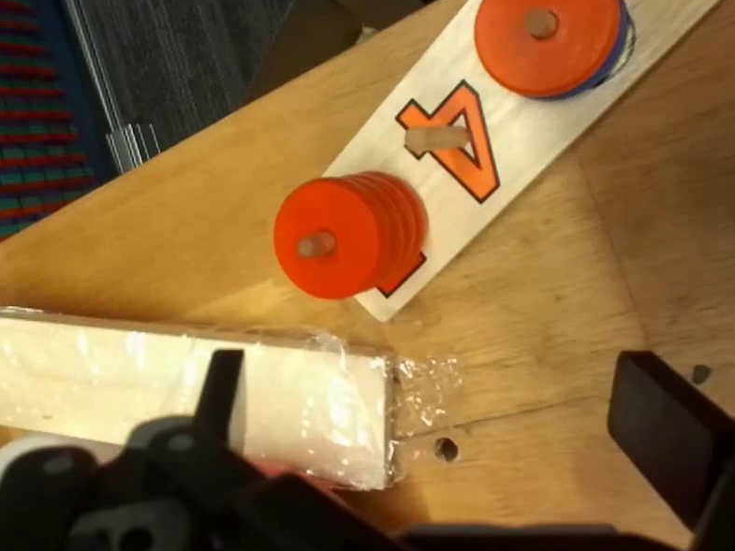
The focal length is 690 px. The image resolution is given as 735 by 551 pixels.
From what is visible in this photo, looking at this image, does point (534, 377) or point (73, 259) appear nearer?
point (534, 377)

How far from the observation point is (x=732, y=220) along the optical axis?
21.4 centimetres

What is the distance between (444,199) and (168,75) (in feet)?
3.99

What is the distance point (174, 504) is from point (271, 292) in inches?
6.94

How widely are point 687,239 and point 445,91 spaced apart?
0.285ft

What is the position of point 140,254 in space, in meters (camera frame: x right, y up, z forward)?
(-0.102, 0.009, 0.300)

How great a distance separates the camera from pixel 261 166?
0.879 ft

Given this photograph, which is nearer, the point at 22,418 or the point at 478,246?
the point at 478,246

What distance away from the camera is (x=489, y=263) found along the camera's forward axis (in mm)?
243

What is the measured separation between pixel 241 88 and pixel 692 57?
1139 millimetres

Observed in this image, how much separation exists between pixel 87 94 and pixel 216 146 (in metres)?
1.17

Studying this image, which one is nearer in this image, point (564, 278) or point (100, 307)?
point (564, 278)

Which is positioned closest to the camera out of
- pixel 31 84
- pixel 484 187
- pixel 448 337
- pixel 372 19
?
pixel 484 187

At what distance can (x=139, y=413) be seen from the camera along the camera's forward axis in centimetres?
28.3

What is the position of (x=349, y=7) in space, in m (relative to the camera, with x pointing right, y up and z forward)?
(-0.026, 0.368, 0.947)

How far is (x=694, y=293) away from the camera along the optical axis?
221 mm

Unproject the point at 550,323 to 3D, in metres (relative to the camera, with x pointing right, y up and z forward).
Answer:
(0.061, -0.016, 0.239)

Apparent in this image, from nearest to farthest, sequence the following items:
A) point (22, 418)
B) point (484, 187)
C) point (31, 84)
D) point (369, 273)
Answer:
point (369, 273) → point (484, 187) → point (22, 418) → point (31, 84)

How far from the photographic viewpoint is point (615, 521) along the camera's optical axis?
0.24 meters

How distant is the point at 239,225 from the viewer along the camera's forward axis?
277 millimetres

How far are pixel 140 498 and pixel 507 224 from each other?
0.16 meters

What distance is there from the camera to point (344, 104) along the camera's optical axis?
9.86 inches

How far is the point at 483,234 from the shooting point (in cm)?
24.2
